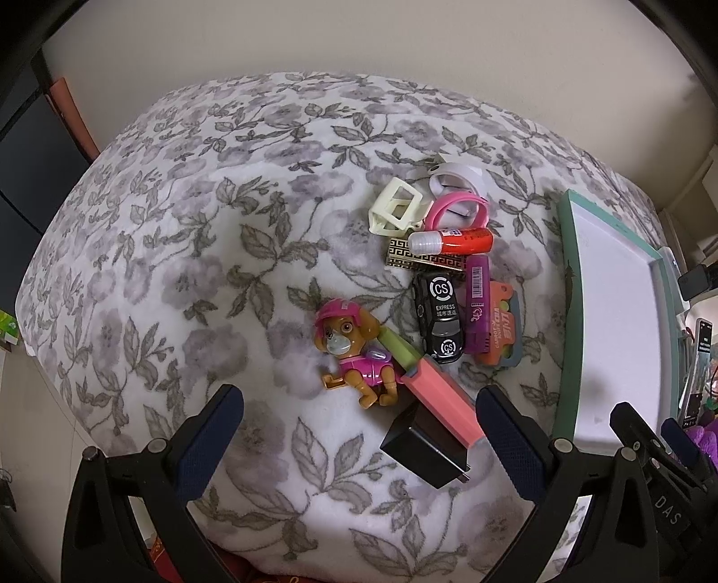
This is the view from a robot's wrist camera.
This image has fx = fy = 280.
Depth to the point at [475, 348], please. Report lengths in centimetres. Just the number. 18.5
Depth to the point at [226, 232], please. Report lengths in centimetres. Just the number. 24.7
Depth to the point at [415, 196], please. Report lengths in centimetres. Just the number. 23.4
